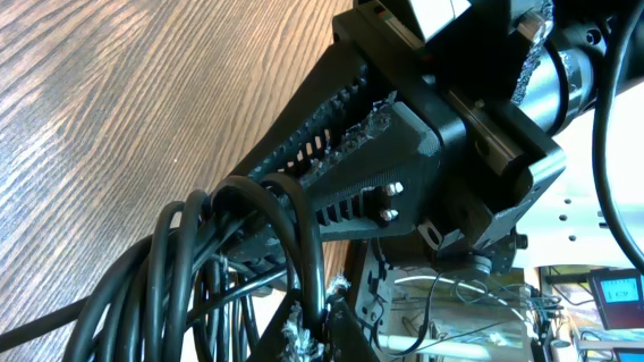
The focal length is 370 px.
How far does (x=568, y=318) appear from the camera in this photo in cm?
144.4

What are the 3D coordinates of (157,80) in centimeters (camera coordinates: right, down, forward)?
(-11.9, -7.3, 26.4)

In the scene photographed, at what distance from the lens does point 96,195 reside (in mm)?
222

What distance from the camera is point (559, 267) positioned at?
1.462 meters

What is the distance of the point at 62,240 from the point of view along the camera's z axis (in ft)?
0.673

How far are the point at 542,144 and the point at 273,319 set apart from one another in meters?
0.088

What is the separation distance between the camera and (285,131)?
0.130m

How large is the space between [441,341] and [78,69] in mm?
1390

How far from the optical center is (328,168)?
0.119m

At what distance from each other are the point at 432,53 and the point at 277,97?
0.843ft

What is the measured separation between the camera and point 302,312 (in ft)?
0.261

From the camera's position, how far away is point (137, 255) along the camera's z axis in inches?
4.01

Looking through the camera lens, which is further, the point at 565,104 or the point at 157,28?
the point at 157,28

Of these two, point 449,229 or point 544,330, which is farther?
point 544,330

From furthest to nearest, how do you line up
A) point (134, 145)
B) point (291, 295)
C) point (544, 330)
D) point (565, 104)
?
point (544, 330), point (134, 145), point (565, 104), point (291, 295)

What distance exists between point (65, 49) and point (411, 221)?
225 mm

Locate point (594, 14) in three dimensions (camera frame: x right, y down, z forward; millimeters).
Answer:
(100, -61, 134)

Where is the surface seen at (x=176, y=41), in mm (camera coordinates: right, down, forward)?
(-112, -107, 282)

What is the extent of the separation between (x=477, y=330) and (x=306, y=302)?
4.490 feet

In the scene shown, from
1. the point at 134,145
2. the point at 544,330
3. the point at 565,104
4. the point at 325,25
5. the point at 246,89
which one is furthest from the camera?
the point at 544,330

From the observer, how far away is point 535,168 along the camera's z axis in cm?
10.5

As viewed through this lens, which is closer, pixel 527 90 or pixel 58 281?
pixel 527 90
